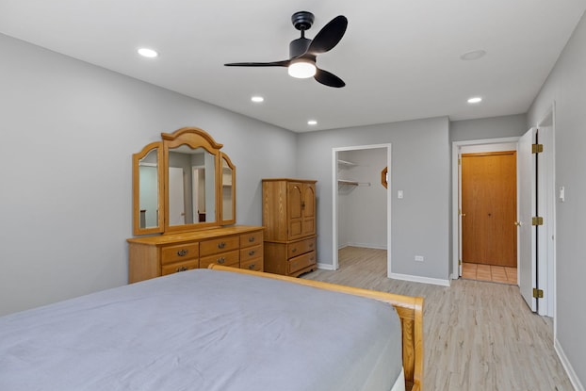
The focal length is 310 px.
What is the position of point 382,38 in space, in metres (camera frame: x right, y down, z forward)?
(0.67, -1.17, 2.33)

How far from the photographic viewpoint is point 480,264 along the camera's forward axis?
586 cm

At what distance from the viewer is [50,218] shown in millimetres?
2496

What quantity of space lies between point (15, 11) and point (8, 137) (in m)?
0.85

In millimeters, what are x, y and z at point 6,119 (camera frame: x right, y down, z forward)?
(-2073, -551, 2259)

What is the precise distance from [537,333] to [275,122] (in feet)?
13.5

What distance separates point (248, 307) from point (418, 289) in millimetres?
3534

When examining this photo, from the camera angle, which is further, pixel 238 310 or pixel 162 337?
pixel 238 310

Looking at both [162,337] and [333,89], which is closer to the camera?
[162,337]

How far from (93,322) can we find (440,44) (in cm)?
285

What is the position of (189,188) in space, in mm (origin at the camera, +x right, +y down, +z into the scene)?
(-1222, -78, 3711)

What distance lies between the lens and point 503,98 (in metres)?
3.77

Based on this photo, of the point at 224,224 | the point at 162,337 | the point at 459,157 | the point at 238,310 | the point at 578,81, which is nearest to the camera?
the point at 162,337

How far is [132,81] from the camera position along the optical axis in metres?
3.10

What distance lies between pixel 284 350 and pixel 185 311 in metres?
0.62

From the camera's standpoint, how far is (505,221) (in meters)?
5.65

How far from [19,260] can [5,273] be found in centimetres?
11

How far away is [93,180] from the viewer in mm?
2781

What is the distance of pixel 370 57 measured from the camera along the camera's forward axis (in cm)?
265

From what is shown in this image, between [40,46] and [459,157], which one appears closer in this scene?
[40,46]

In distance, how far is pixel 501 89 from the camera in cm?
344

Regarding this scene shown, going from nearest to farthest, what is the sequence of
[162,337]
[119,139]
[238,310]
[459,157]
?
[162,337], [238,310], [119,139], [459,157]

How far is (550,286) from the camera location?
3434 mm
